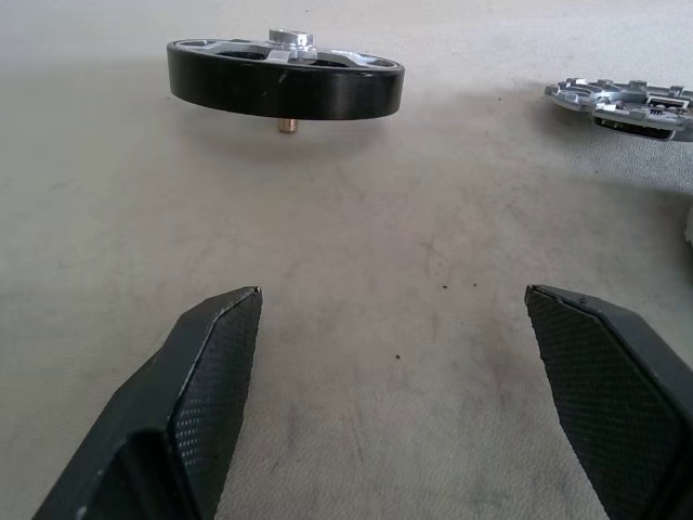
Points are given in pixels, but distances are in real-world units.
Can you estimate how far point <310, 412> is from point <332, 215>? Approx. 6.5 cm
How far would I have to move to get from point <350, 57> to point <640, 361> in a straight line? Approx. 13.3 cm
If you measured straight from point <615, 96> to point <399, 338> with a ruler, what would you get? Approx. 16.9 cm
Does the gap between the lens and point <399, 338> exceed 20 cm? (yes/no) No
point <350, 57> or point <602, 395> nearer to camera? Point <602, 395>
